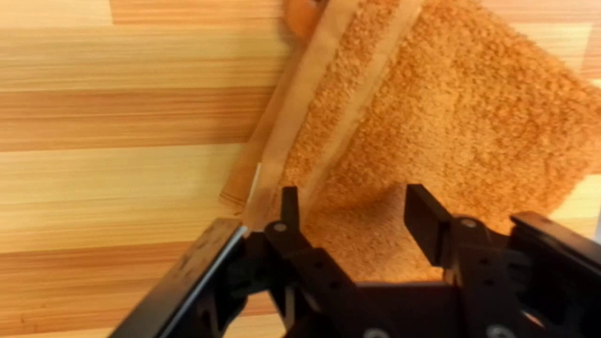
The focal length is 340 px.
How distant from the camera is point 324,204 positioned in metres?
0.19

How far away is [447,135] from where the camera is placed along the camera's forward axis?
0.588 ft

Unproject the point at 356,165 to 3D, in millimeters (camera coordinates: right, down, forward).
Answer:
(29, -2, 181)

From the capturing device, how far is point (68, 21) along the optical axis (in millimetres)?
160

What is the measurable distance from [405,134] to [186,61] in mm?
116

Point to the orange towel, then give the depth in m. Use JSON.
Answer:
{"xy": [446, 118], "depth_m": 0.177}

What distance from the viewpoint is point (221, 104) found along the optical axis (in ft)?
0.58

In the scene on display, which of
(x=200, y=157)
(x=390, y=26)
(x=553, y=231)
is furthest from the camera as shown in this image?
(x=200, y=157)

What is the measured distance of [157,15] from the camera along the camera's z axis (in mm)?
162

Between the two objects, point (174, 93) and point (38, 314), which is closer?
point (174, 93)

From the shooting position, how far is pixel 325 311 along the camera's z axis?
0.253 feet

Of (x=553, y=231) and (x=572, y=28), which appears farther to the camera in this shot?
(x=572, y=28)

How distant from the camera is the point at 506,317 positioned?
0.07 metres

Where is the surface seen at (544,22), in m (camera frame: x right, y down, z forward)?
(0.128, -0.077, 0.180)

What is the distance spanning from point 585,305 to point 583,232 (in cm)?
16.0

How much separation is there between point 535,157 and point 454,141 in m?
0.04

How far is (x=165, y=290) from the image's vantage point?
90 mm

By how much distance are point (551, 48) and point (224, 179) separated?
7.50 inches
